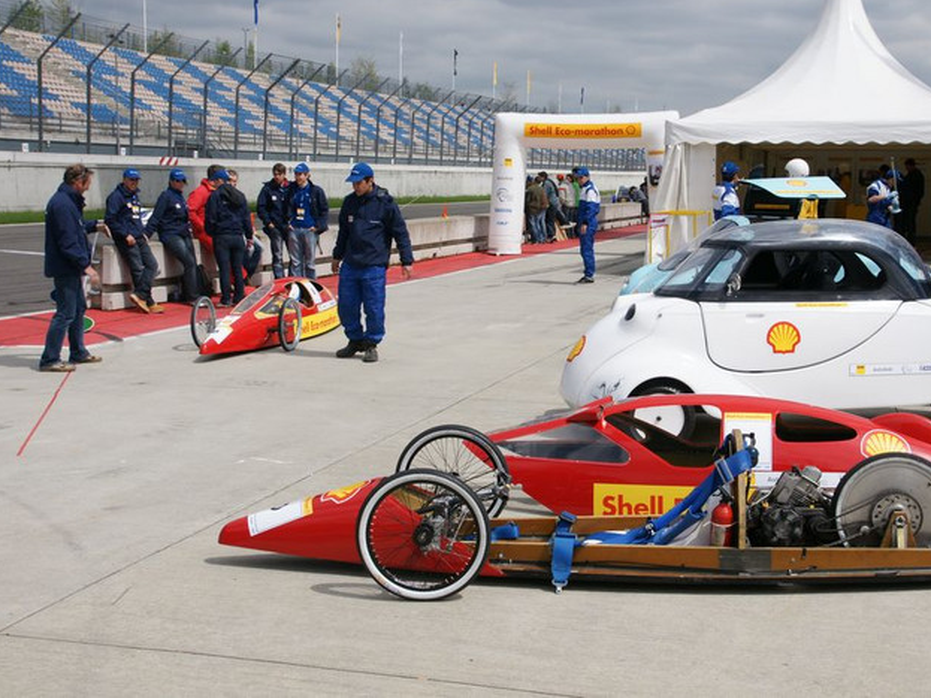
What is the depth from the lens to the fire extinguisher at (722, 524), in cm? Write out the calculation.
Edge pixels: (722, 501), (722, 547)
Physical size across the view ≈ 21.6 cm
Size in the image = 547 - 501 = 46 px
Focal length ≈ 1110 px
Distance = focal length × physical size / size in the image = 1110 × 21.6 / 46 = 521.2 cm
